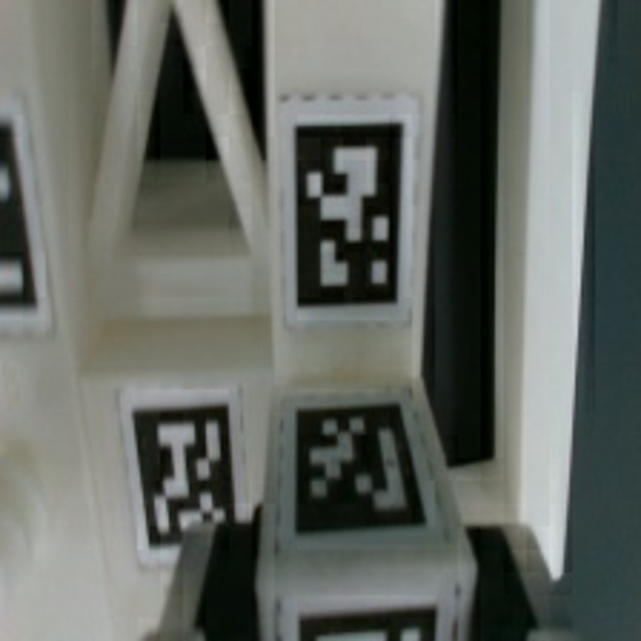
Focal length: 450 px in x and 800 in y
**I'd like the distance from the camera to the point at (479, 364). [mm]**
204 mm

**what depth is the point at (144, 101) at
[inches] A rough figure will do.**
4 in

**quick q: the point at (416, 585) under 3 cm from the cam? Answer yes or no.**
no

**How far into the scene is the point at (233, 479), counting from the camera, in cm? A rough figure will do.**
10 cm

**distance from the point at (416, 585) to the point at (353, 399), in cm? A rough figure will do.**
3 cm

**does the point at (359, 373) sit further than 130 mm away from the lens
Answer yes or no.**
no

